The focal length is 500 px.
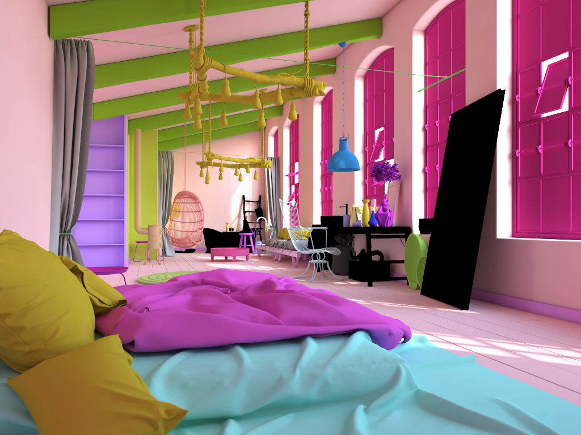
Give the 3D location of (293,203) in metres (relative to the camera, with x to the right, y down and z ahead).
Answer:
(0.09, -0.54, 13.84)

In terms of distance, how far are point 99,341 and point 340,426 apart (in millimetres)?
1074

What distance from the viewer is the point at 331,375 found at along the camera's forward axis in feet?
7.66

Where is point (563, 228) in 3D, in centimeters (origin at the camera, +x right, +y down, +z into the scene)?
(259, 5, 476)

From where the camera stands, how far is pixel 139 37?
6.18 m

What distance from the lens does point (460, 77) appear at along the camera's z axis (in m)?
6.32

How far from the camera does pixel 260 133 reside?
52.1ft

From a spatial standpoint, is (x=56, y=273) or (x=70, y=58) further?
(x=70, y=58)

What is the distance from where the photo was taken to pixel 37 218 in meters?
4.36

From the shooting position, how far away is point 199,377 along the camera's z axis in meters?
2.21

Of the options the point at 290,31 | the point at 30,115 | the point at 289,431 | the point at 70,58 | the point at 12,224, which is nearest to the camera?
the point at 289,431

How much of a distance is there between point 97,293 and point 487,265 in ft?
13.6

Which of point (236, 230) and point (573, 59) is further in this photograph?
point (236, 230)

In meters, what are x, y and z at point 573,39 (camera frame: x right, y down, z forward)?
(2.62, -1.70, 4.66)

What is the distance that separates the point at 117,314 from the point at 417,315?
9.47 ft

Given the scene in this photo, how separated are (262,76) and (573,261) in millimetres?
3504

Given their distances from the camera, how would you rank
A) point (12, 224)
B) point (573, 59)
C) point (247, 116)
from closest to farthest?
point (12, 224) < point (573, 59) < point (247, 116)

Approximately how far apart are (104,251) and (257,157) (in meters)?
7.16

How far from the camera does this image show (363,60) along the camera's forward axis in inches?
341

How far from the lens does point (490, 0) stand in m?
5.45

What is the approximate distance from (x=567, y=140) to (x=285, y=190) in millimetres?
9492

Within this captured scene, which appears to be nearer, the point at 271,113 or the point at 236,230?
the point at 271,113

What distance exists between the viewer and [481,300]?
5553mm
